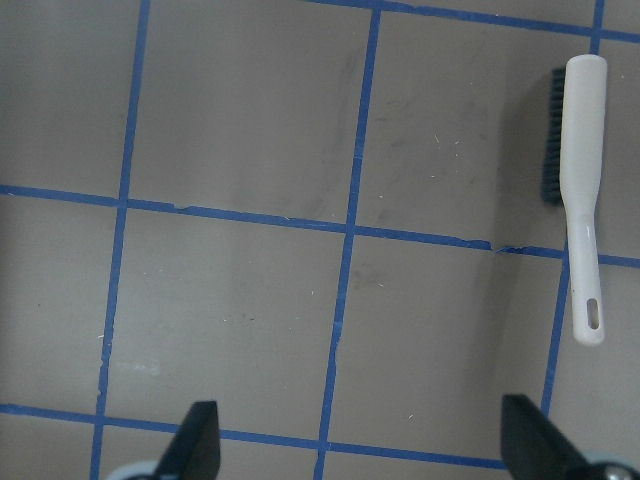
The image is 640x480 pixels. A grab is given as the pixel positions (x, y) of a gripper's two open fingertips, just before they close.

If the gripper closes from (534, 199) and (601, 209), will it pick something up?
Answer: Yes

